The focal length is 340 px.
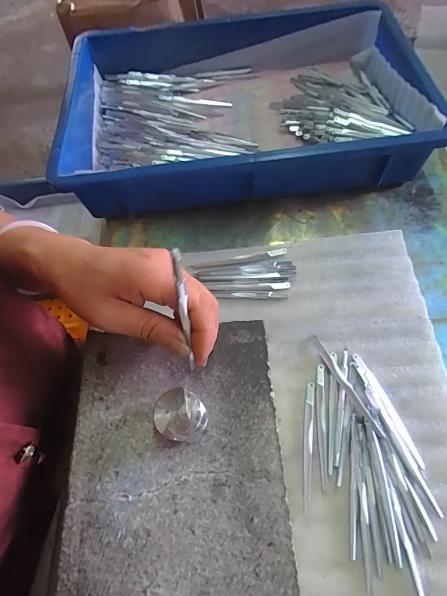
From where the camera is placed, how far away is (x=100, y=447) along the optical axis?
0.25 metres

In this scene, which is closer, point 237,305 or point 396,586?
point 396,586

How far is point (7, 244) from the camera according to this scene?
0.28m

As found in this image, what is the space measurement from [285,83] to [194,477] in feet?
1.76

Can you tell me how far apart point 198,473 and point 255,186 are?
0.970 ft

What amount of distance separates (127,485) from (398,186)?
41.6cm

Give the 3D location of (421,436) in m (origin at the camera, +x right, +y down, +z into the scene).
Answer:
(0.166, 0.117, 0.278)

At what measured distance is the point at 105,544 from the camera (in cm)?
22.4

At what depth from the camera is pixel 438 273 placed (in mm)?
350

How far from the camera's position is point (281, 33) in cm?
48.5

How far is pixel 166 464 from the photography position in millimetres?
241

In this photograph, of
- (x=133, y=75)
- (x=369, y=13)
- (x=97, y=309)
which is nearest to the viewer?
(x=97, y=309)

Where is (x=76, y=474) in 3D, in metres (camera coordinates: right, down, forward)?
(-0.103, 0.125, 0.245)

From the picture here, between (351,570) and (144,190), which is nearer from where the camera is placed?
(351,570)

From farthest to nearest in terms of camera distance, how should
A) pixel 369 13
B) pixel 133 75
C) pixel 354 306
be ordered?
pixel 133 75 > pixel 369 13 > pixel 354 306

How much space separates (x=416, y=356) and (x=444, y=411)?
5.1cm

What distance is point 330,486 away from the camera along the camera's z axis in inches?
10.56

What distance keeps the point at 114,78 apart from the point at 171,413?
513 mm

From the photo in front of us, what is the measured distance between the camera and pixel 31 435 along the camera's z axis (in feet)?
0.80

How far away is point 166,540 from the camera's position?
0.22 m

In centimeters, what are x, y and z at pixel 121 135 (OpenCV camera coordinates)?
(-13.7, -21.8, 47.1)

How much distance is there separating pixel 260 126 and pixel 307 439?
40.8cm

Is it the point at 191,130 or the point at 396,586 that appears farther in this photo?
the point at 191,130
